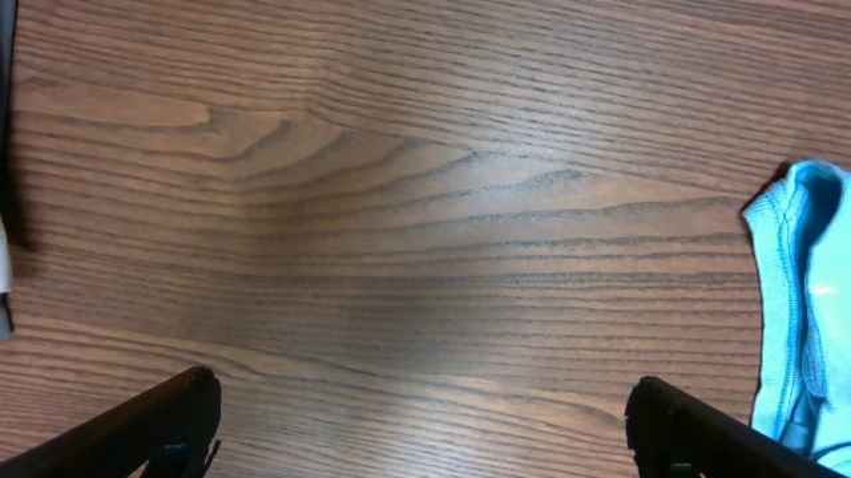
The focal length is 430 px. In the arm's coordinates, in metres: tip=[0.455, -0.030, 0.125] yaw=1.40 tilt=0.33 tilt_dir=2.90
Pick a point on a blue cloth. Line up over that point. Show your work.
Blue cloth: at (799, 214)
Going straight down, the gripper lands at: (419, 273)
Error right in the picture ≈ 0.194 m
Error up in the picture ≈ 0.033 m
Picture right, in the arm's axes = (cos(yaw), sin(yaw)) = (cos(1.40), sin(1.40)) = (0.170, 0.985)
Picture up, in the arm's axes = (-sin(yaw), cos(yaw)) = (-0.985, 0.170)
Move = error right × picture right + error up × picture up = 0.194 × (0.170, 0.985) + 0.033 × (-0.985, 0.170) = (0.000, 0.197) m
New position = tip + move = (0.455, -0.030) + (0.000, 0.197) = (0.455, 0.167) m
Length of the move = √(0.000² + 0.197²) = 0.197 m
Already lined up (within 0.02 m)? 0.197 ≥ 0.02, so no
